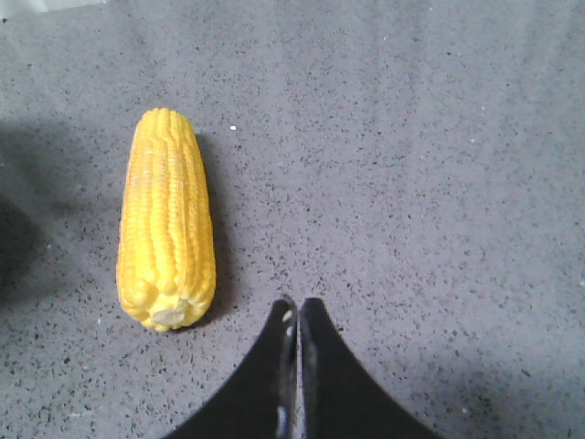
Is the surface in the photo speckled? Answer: Yes, it is speckled.
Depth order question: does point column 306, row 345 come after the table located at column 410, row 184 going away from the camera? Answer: nope
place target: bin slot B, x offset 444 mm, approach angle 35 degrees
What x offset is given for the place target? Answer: 444 mm
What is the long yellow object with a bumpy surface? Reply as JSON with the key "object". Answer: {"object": "corn cob"}
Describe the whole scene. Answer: A yellow corn cob lies on a grey speckled surface, towards the left of the view. The dark tips of what looks like a gripper reach in from the bottom edge, and part of something dark shows at the left edge. The rest of the surface is mostly empty.
